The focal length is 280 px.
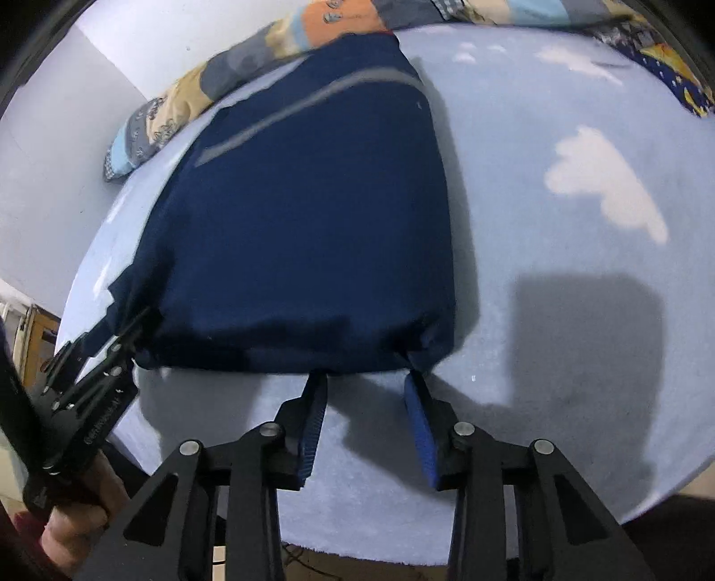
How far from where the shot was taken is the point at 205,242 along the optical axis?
145 mm

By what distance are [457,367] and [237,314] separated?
9.9 cm

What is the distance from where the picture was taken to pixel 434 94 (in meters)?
0.17

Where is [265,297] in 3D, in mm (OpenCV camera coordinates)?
(-42, -3, 115)

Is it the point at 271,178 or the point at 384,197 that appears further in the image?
the point at 271,178

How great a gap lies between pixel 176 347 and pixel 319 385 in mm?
107

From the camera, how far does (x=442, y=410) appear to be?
81 millimetres

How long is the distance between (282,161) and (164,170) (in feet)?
1.50

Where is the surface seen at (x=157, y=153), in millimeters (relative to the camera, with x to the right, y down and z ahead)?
(-618, -458, 560)

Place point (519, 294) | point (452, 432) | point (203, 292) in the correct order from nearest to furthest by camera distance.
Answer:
point (452, 432) < point (519, 294) < point (203, 292)

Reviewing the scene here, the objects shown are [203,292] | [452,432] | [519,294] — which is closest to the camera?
[452,432]

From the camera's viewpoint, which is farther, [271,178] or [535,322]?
[271,178]

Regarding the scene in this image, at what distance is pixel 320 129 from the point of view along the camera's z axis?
13.3cm

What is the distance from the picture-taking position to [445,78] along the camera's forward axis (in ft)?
0.58

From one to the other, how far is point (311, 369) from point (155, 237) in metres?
0.17

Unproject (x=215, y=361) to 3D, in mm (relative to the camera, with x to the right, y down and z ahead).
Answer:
(-81, 31, 134)

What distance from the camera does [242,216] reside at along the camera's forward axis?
137 mm

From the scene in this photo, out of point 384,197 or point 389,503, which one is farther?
point 384,197

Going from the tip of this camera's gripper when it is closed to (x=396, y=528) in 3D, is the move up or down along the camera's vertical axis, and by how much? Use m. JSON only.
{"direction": "down", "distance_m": 0.049}

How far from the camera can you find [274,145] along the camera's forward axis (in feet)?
0.48

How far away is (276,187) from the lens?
13.2cm

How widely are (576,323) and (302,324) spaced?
107mm

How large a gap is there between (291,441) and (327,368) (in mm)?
45

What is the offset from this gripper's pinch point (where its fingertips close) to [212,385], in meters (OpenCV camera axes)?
(-0.085, 0.009, 0.004)

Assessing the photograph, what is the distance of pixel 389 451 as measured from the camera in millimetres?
92

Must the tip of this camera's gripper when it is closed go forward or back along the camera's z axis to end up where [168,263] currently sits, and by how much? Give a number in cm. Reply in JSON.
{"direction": "forward", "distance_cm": 2.7}

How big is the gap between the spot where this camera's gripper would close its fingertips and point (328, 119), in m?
0.15
